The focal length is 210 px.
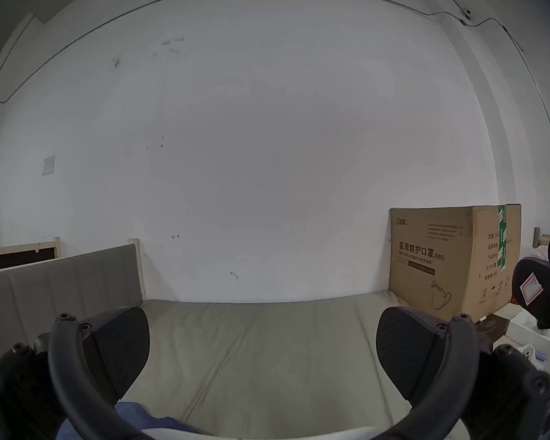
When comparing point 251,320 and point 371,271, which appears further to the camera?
point 371,271

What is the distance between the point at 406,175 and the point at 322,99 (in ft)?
2.281

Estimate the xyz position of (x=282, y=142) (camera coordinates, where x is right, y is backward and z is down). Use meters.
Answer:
(0.046, -1.078, -0.423)

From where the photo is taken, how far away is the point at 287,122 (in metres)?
1.073

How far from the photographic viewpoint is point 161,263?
1.074m

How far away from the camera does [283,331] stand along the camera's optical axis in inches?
30.89

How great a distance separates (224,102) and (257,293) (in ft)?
3.679

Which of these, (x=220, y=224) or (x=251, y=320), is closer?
(x=251, y=320)

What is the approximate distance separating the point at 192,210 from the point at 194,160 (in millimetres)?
285

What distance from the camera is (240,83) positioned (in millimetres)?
1052

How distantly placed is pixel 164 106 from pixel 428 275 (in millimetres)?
1731

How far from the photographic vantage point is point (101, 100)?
39.50 inches

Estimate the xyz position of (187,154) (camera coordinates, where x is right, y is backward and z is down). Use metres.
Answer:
(-0.494, -1.059, -0.375)

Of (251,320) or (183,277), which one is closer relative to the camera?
(251,320)

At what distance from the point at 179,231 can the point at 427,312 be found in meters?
1.352

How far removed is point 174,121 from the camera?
1.047 m

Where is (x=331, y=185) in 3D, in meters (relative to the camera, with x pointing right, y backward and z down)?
(0.313, -1.097, -0.190)

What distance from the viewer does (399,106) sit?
1076 millimetres

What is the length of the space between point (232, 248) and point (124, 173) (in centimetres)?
84.5

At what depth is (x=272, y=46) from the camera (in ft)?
3.426

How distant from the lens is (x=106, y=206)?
1.045 meters
